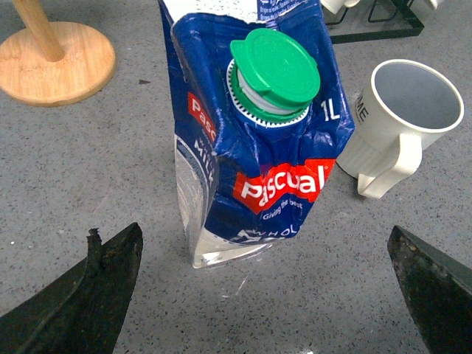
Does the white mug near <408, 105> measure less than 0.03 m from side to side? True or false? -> false
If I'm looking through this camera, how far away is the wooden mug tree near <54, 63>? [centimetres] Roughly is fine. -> 33 cm
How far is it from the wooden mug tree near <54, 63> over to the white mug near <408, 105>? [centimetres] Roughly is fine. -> 38 cm
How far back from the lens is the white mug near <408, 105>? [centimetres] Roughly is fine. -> 29 cm
